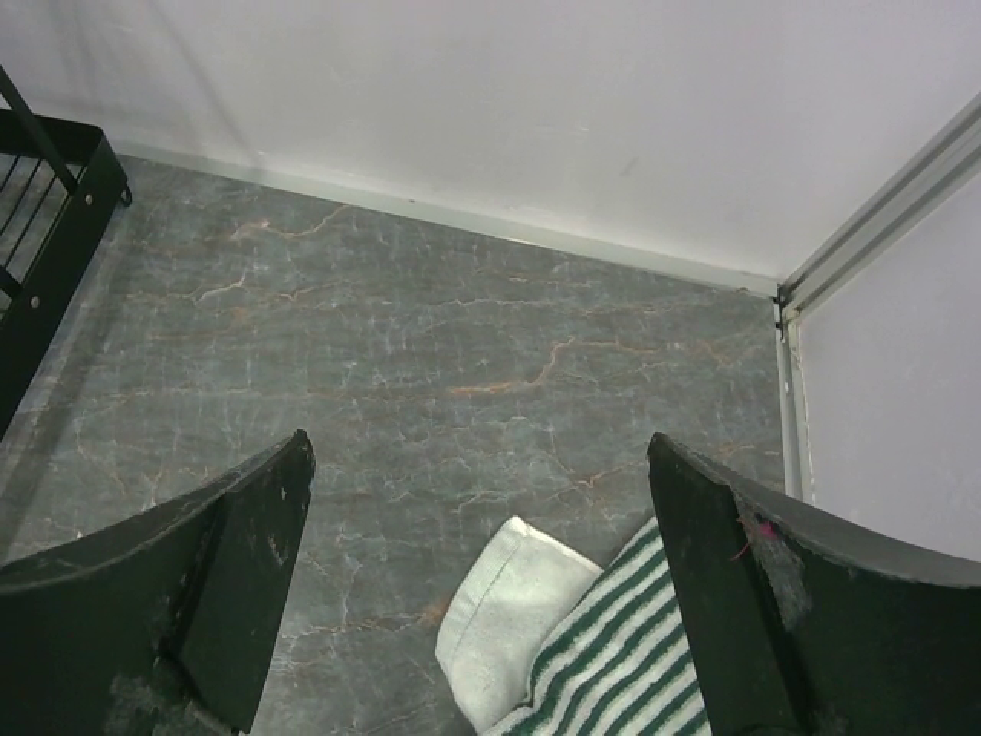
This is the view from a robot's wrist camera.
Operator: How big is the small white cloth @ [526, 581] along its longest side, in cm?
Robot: 12.8 centimeters.
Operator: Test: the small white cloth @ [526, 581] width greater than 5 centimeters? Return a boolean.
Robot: True
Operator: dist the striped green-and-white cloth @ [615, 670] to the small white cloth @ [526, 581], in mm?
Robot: 81 millimeters.
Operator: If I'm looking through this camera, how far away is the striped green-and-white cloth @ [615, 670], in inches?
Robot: 15.6 inches.
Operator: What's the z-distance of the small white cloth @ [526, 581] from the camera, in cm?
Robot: 42.3 centimeters.
